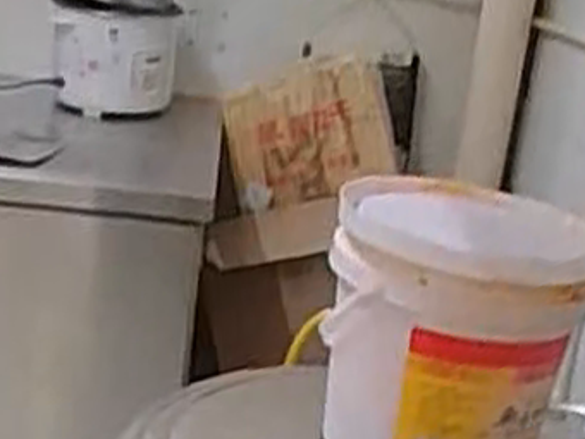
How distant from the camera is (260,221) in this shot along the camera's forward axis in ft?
8.069

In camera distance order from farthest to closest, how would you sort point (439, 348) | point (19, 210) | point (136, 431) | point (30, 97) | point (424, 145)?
point (424, 145) → point (30, 97) → point (19, 210) → point (136, 431) → point (439, 348)

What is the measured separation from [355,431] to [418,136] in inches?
60.17

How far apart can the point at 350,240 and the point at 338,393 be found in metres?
0.146

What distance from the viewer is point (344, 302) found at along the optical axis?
3.634 ft

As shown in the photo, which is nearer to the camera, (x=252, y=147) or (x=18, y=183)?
(x=18, y=183)

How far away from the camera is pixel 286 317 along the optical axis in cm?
260.4

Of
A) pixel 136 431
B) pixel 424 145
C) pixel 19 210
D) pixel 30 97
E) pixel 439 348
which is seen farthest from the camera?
pixel 424 145

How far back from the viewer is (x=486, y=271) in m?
1.040

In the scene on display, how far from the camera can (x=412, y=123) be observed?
2534 mm

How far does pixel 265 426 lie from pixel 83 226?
0.890 metres

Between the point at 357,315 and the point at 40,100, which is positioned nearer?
the point at 357,315

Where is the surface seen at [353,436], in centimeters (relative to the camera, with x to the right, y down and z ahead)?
(5.7, 20.1, 113.9)

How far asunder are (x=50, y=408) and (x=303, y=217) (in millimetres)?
648

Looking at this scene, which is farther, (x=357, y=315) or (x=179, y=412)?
(x=179, y=412)

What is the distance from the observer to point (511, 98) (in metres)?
2.601

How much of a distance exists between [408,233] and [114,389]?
46.46 inches

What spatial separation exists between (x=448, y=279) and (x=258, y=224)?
4.696ft

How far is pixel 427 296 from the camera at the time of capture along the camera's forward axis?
41.60 inches

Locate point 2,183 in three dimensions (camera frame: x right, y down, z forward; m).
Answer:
(-0.469, -0.058, 1.968)

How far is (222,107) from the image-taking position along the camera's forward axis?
7.891ft

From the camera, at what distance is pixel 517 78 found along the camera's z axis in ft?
8.583

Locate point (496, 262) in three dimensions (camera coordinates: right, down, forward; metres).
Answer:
(0.173, 0.036, 1.043)
